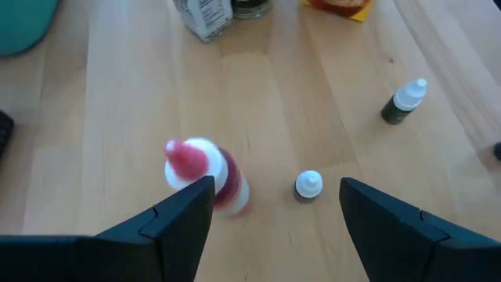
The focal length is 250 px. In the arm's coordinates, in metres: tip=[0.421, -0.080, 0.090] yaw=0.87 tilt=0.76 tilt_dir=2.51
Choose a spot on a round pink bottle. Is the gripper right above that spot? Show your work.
Round pink bottle: at (205, 172)
Going straight down, the gripper lands at: (275, 217)
Error right in the image ≈ -0.031 m
Error up in the image ≈ 0.007 m
Image right, in the arm's axes = (cos(yaw), sin(yaw)) = (cos(0.87), sin(0.87)) = (0.645, 0.764)
Image up, in the arm's axes = (-sin(yaw), cos(yaw)) = (-0.764, 0.645)
Move = error right × image right + error up × image up = -0.031 × (0.645, 0.764) + 0.007 × (-0.764, 0.645) = (-0.025, -0.019) m
New position = tip + move = (0.421, -0.080) + (-0.025, -0.019) = (0.396, -0.099) m
Distance to move = √((-0.025)² + (-0.019)²) = 0.031 m
Lined up (within 0.02 m)? 0.031 ≥ 0.02, so no
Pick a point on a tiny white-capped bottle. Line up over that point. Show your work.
Tiny white-capped bottle: at (308, 184)
Going straight down, the gripper lands at: (275, 217)
Error right in the image ≈ 0.022 m
Error up in the image ≈ 0.014 m
Image right, in the arm's axes = (cos(yaw), sin(yaw)) = (cos(0.87), sin(0.87)) = (0.645, 0.764)
Image up, in the arm's axes = (-sin(yaw), cos(yaw)) = (-0.764, 0.645)
Move = error right × image right + error up × image up = 0.022 × (0.645, 0.764) + 0.014 × (-0.764, 0.645) = (0.003, 0.026) m
New position = tip + move = (0.421, -0.080) + (0.003, 0.026) = (0.424, -0.054) m
Distance to move = √(0.003² + 0.026²) = 0.026 m
Lined up already (within 0.02 m)? 0.026 ≥ 0.02, so no
